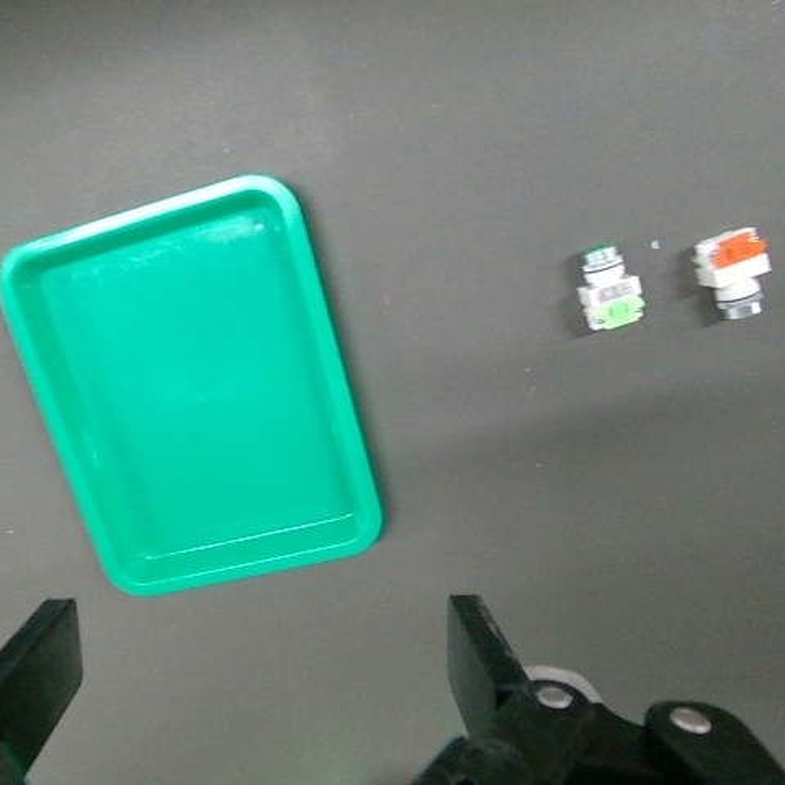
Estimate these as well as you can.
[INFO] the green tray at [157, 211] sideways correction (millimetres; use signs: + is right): -108
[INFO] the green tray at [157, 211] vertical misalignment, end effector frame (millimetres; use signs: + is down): -181
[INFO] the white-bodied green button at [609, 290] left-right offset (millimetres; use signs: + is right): +241
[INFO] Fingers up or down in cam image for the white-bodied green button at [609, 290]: up
